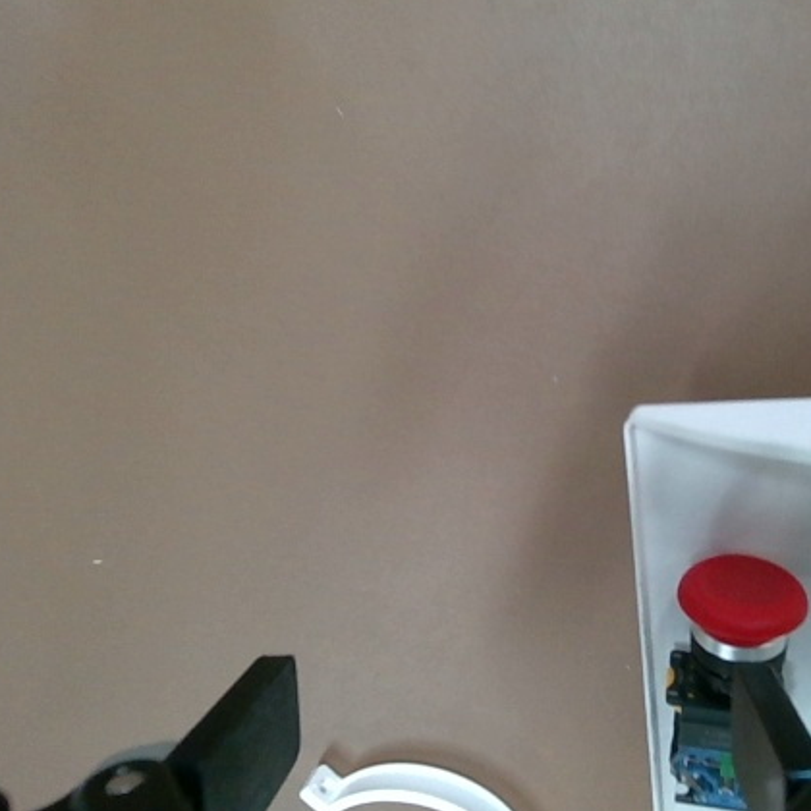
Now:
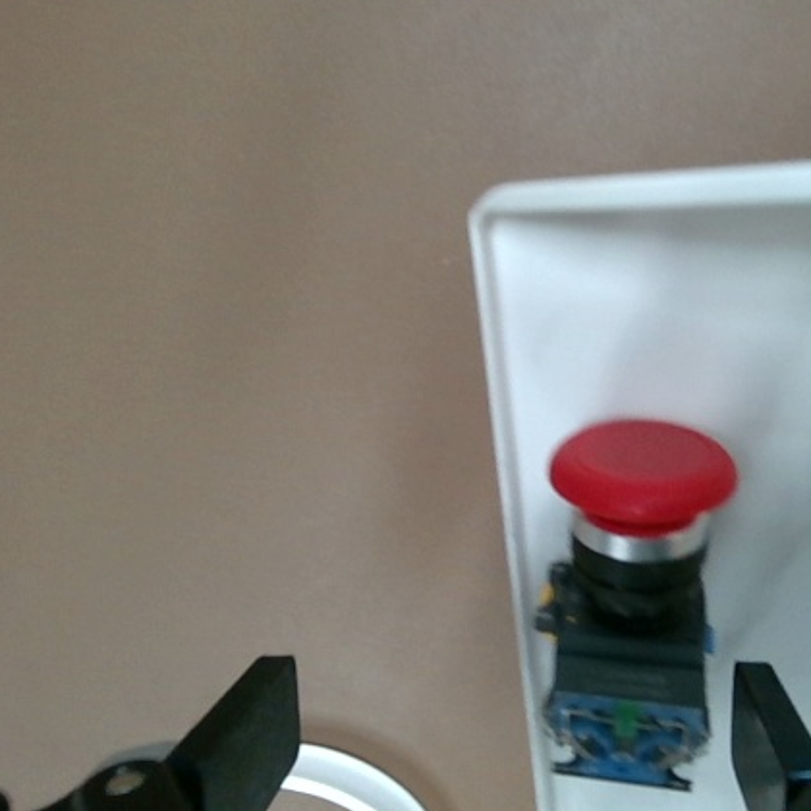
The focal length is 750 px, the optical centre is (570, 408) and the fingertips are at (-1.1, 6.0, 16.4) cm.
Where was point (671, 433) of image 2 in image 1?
[762, 569]
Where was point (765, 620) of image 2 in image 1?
out of view
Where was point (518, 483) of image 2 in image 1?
[648, 595]
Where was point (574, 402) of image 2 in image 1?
[692, 543]
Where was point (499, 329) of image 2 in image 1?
[642, 493]
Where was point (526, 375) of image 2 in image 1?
[658, 525]
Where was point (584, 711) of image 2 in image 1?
[698, 759]
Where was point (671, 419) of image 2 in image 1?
[757, 553]
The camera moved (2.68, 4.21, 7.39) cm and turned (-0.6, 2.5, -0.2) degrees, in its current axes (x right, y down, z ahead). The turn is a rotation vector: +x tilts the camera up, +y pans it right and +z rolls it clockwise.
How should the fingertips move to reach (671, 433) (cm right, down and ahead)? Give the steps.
In image 1: (762, 569)
Lens distortion: small
Without the rotation = (762, 569) rotated by (0.6, -2.5, 0.2) degrees = (727, 560)
Parallax in y = 560 - 433 = 127 px
Pixels from centre = 560 - 408 = 152 px
Depth = (focal length * move down - pixels from centre * move ahead) / parallax = (750 * 4.21 - 152 * 7.39) / 127 = (3157.5 - 1123.28) / 127 = 2034.22 / 127 = 16.0 cm
Right of the camera = (x - centre x) * depth / focal length = (671 - 570) * 16.0 / 750 = 2.2 cm
Down from the camera = (y - centre y) * depth / focal length = (433 - 408) * 16.0 / 750 = 0.5 cm
Offset = (right, down, depth) - fingertips = (2.2, 0.5, 16.0) - (-1.1, 6.0, 16.4) = (3.3, -5.5, -0.4) cm
If I closed now, would that point be between the fingertips? no
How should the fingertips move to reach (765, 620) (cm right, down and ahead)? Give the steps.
In image 1: out of view, so can't triangulate
Depth by eye ~ 18.8 cm
Right of the camera = (x - centre x) * depth / focal length = (765 - 570) * 18.8 / 750 = 4.9 cm
Down from the camera = (y - centre y) * depth / focal length = (620 - 408) * 18.8 / 750 = 5.3 cm
Offset = (right, down, depth) - fingertips = (4.9, 5.3, 18.8) - (-1.1, 6.0, 16.4) = (6.0, -0.7, 2.4) cm
If I closed now, would that point be between the fingertips? no
